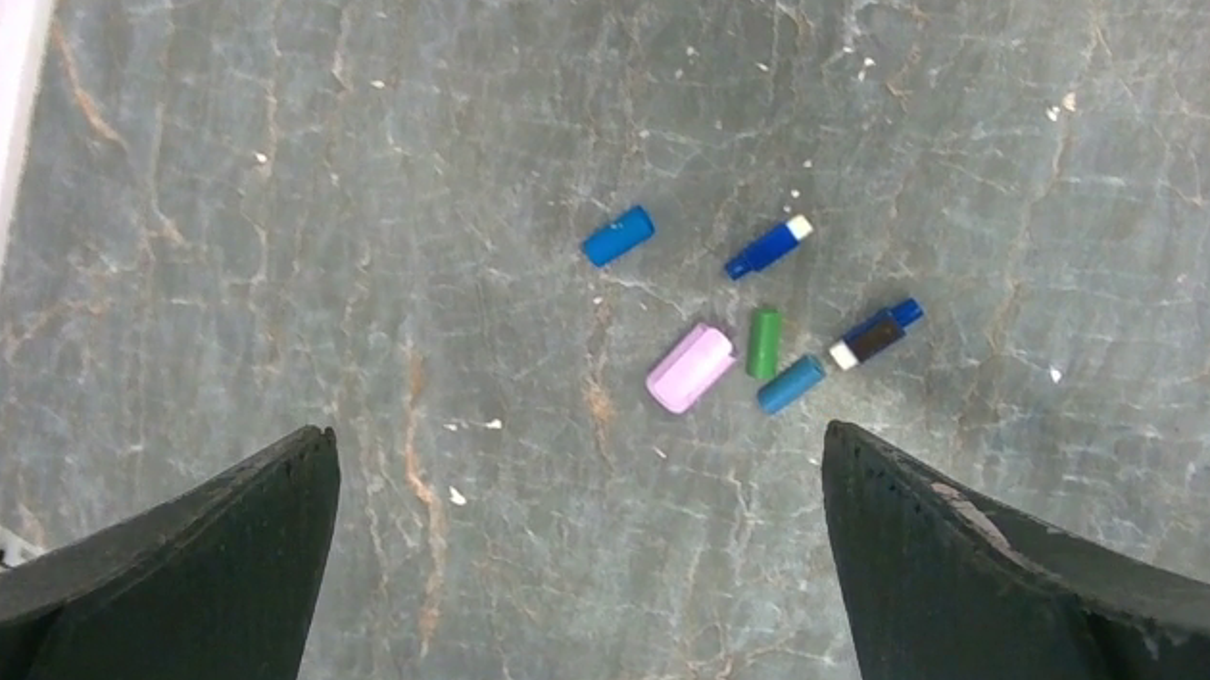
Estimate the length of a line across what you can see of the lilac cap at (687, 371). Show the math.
True span ~ 4.3 cm
Edges: (658, 401), (725, 334)
Apparent span = sqrt((725 - 658)**2 + (401 - 334)**2) = 95 px
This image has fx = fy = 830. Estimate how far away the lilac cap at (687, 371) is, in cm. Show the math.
Depth = focal length * true span / apparent span = 830 * 4.3 / 95 = 37.6 cm
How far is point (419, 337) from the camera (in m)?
0.426
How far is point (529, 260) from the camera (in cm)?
40.2
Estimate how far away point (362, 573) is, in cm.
46.4
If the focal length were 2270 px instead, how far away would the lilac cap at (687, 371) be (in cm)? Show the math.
Depth = focal length * true span / apparent span = 2270 * 4.3 / 95 = 102.7 cm
